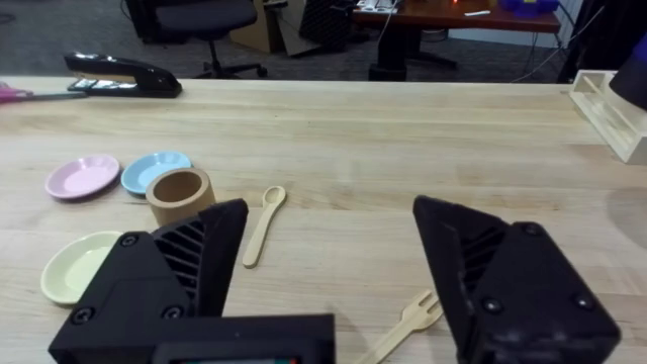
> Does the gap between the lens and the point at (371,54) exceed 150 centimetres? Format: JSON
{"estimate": true}
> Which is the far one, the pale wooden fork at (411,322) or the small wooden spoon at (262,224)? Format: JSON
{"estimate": "small wooden spoon"}
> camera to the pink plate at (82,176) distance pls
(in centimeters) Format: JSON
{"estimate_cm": 44.6}
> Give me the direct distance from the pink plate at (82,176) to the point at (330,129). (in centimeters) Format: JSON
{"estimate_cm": 31.7}
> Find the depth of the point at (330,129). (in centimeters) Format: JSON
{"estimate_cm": 52.5}
